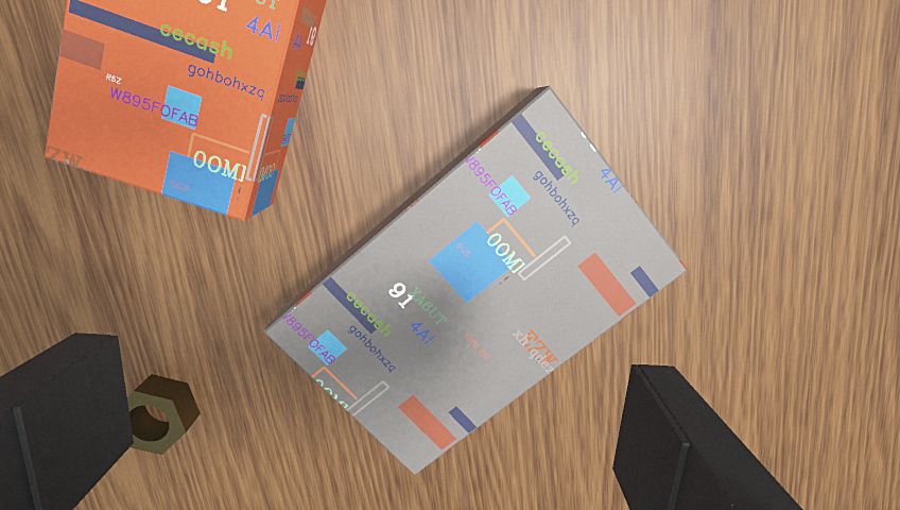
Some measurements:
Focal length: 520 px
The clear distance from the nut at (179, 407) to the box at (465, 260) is 5.2 cm.
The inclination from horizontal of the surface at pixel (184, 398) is 90 degrees.
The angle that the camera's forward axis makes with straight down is 16 degrees.
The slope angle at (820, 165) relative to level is 0 degrees.
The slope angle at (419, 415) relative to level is 0 degrees.
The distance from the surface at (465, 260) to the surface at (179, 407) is 12.9 cm.
